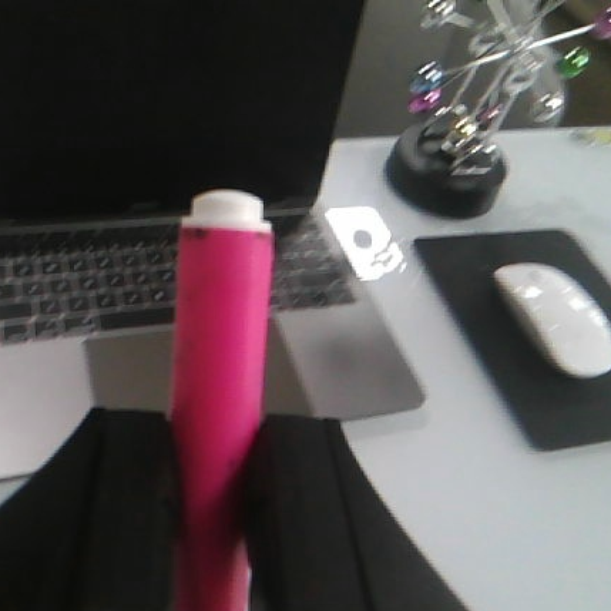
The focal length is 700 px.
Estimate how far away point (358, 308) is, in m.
0.522
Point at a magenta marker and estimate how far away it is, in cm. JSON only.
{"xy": [224, 238], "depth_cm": 10.2}
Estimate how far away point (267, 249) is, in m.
0.107
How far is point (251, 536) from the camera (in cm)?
10.4
